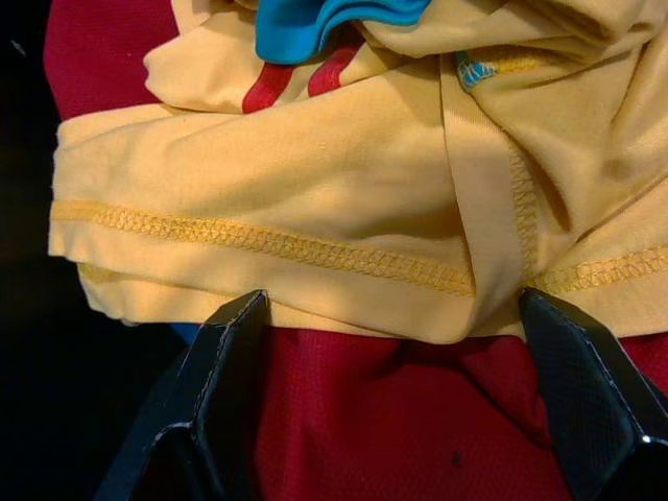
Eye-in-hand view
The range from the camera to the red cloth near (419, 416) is 10 cm.
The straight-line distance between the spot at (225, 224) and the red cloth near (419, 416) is 7 cm.
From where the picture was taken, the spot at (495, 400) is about 10 cm away.
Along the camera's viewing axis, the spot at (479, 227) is 10 cm out.
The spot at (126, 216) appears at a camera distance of 11 cm.
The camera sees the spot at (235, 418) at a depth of 8 cm.
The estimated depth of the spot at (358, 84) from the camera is 10 cm.
